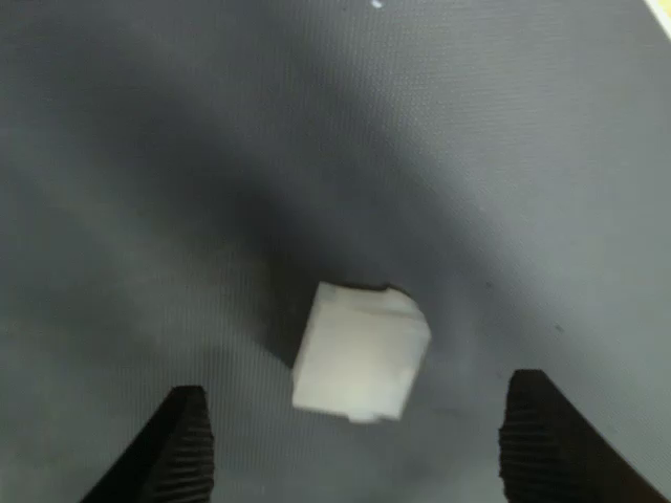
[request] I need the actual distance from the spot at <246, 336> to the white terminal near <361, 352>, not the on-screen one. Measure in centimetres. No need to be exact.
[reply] My estimate is 3 cm.
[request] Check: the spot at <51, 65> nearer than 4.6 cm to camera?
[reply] no
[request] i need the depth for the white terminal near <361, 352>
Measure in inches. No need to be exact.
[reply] Roughly 5 in from the viewpoint.
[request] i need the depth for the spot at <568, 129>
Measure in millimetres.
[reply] Somewhere near 118 mm.
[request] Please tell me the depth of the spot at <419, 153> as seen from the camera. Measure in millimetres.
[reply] I'd estimate 120 mm.
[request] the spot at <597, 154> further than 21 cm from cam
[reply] no
